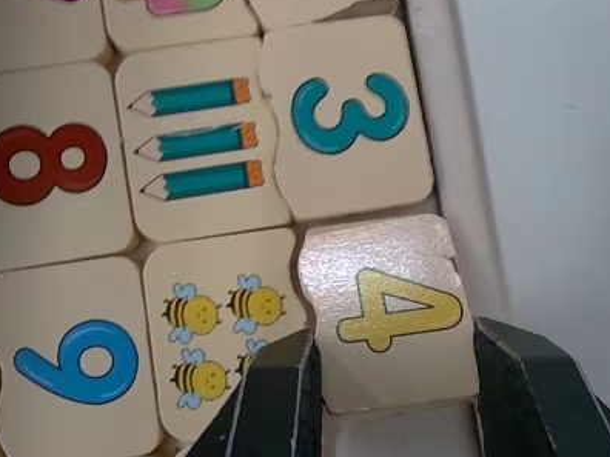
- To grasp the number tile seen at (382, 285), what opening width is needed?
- It measures about 24 mm.
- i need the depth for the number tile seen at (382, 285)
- I'd estimate 99 mm.
